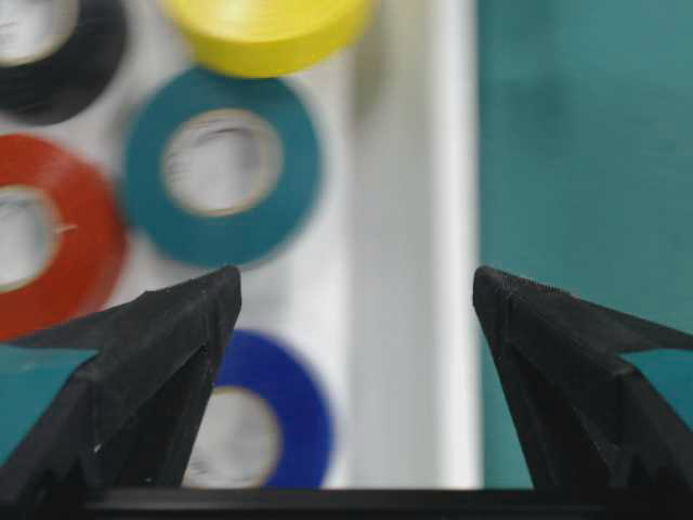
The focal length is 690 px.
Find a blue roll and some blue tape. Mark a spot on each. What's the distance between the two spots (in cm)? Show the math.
Blue roll: pixel (236, 237), depth ~ 23.6 cm
Blue tape: pixel (256, 365), depth ~ 23.0 cm
Offset in the image plane ~ 4.3 cm
Depth offset = 23.6 - 23.0 = 0.6 cm
Straight-line distance = sqrt(offset in the image plane**2 + depth offset**2) = sqrt(4.3**2 + 0.6**2) = 4.3 cm
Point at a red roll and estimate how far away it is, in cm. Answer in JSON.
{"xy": [76, 281], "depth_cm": 23.9}
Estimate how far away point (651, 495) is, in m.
0.084
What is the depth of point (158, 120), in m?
0.243
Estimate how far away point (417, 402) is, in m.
0.224
